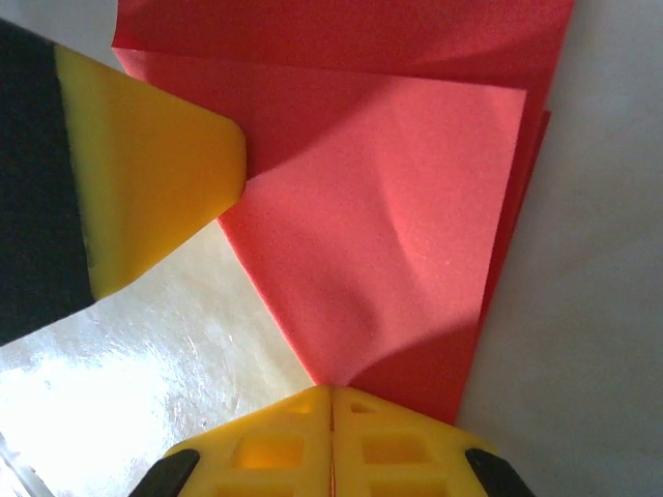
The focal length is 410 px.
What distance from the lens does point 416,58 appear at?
0.210 feet

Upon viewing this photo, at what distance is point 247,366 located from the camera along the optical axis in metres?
0.106

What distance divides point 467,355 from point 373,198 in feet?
0.108

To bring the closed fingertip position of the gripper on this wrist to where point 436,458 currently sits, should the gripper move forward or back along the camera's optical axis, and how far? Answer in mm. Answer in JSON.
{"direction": "back", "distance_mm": 31}

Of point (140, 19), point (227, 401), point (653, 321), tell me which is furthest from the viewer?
point (227, 401)

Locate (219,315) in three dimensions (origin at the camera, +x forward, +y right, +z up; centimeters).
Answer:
(10.7, -2.9, -1.6)

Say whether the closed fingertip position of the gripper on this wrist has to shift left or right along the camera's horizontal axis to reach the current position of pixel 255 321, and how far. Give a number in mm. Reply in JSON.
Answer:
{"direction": "left", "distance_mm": 19}

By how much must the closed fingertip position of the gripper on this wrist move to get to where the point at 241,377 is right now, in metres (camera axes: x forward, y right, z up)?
(0.015, -0.024, 0.002)

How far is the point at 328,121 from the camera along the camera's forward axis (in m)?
0.074

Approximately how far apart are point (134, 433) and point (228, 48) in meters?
0.133

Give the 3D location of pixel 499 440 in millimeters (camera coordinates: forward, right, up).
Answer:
(76, 32, -35)

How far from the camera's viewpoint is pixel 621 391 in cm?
6.4

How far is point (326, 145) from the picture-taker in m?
0.075

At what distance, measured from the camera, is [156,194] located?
0.064 metres

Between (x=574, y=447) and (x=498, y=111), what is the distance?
58mm

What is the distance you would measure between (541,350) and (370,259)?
3.3 cm

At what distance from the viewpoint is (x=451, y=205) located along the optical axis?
0.067 m

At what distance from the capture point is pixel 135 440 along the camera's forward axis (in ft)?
0.477

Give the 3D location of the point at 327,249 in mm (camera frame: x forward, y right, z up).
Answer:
(81, -1, 1)

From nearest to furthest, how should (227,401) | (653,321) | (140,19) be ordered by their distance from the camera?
(653,321)
(140,19)
(227,401)

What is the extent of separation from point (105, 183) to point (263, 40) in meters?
0.042

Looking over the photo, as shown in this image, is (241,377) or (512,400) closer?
(512,400)

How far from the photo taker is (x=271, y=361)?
10.1 centimetres

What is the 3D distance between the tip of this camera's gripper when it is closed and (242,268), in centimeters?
3.9

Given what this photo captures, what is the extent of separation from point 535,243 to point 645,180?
0.054ft

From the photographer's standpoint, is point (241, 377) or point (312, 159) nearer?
point (312, 159)

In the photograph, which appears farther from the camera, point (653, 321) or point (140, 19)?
point (140, 19)
